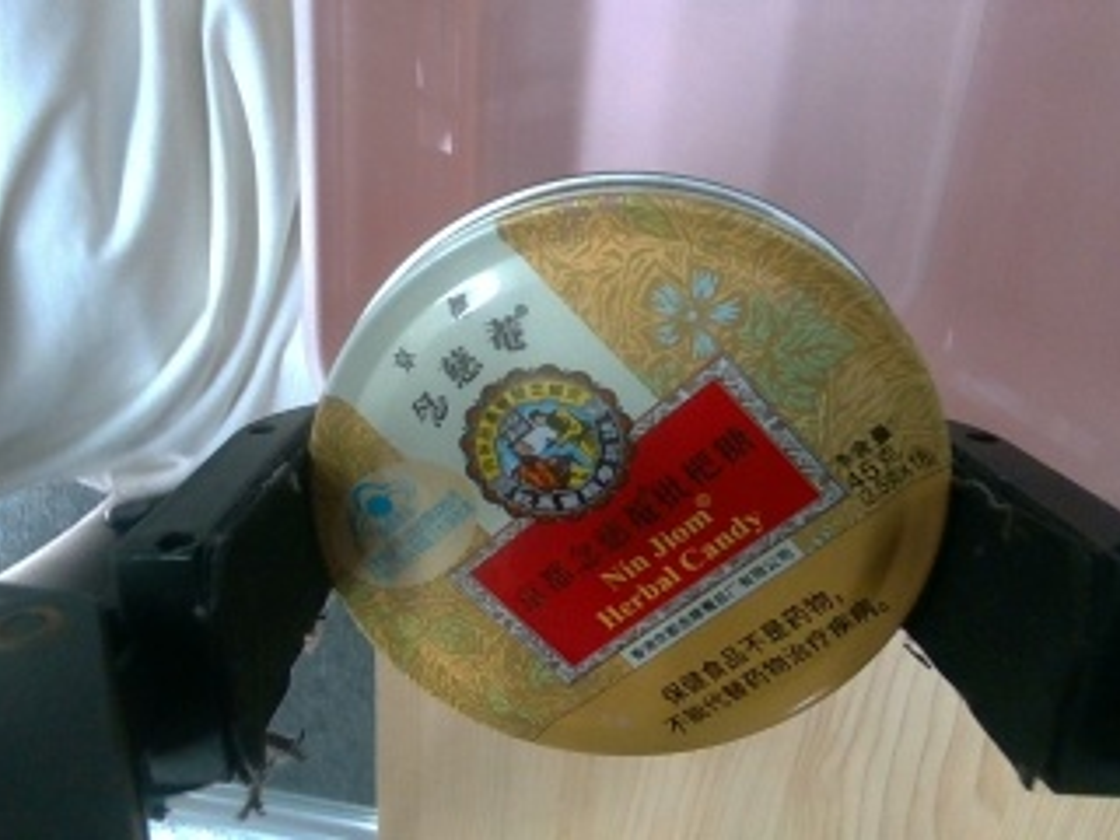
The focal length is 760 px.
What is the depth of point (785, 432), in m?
0.078
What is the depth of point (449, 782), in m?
0.327
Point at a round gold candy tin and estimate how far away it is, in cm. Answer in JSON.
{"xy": [631, 446], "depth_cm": 7.9}
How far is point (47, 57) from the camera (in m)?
0.207
